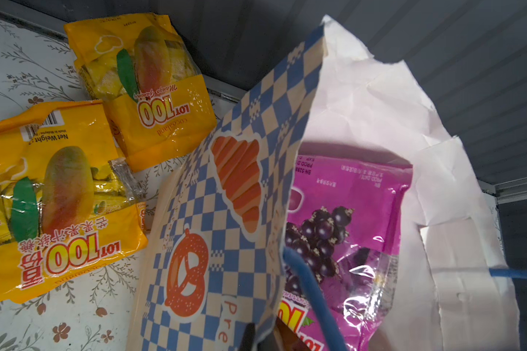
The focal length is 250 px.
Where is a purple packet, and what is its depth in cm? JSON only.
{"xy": [343, 226], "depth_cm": 18.7}
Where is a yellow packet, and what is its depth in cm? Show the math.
Pixel: (33, 157)
Edge pixels: (8, 119), (74, 276)
Size in the image = sqrt((74 - 8)**2 + (276 - 119)**2) = 170 px
Physical size ~ 16.0 cm
Distance from the camera = focal length * physical size / size in the image = 250 * 16.0 / 170 = 23.5 cm
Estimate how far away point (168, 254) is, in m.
0.163
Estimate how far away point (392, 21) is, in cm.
30.1
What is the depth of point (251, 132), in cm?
11.7
